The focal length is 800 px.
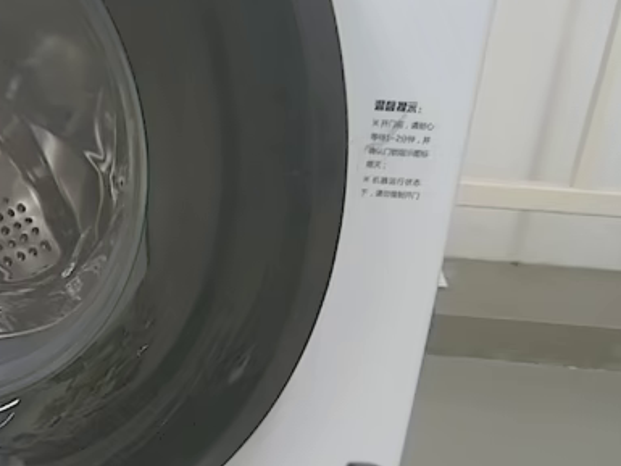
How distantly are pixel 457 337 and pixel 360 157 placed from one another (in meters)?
0.89

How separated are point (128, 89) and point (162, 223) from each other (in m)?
0.07

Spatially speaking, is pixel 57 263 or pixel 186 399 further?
pixel 57 263

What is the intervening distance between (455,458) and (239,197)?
28.35 inches

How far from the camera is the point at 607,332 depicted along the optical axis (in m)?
1.25

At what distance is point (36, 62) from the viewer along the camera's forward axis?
0.42 m

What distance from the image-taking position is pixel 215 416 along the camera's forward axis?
1.311 ft

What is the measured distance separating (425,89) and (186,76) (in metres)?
0.11

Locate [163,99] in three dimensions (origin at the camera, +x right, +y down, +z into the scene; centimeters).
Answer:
(-6.7, -6.0, 36.7)

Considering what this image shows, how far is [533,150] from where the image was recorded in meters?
1.32

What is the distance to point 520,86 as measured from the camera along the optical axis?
50.75 inches

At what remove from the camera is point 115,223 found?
441mm

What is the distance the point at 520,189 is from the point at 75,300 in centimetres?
96.2

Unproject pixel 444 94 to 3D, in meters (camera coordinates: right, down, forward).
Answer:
(0.057, -0.061, 0.393)

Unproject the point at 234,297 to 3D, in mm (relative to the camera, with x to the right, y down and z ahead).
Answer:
(-36, 30, 384)

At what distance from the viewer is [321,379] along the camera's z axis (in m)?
0.44

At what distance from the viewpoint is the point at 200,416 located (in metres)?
0.40

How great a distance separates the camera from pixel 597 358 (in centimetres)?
127.1

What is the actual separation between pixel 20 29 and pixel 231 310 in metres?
0.18
